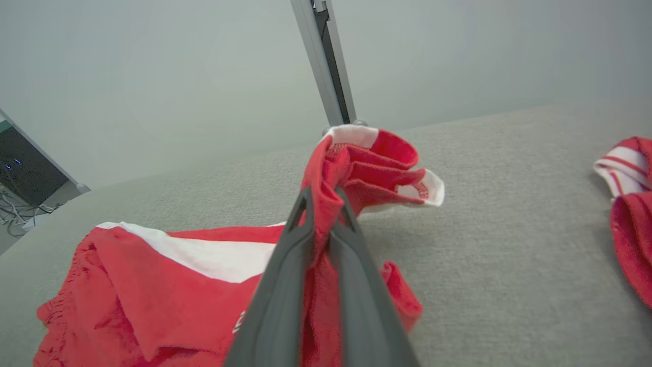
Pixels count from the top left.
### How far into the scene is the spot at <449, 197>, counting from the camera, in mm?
Roughly 204mm.

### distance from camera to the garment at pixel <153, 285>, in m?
The garment at pixel <153, 285> sits about 0.163m away.

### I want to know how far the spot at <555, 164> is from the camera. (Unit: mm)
I'd estimate 201mm.

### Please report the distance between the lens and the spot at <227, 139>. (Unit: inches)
About 27.1in.

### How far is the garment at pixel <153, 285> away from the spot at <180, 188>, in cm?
Looks like 23.1cm.

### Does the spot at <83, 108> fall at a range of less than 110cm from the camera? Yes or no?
Yes.

